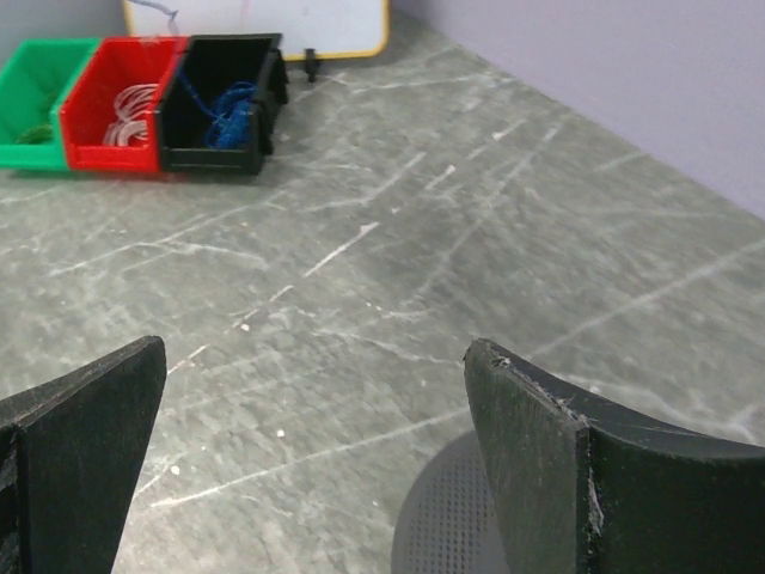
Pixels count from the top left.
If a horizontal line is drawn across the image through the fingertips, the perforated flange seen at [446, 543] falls below it.
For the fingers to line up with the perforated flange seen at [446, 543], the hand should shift 0.077 meters to the right.
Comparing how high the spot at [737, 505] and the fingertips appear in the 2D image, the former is lower.
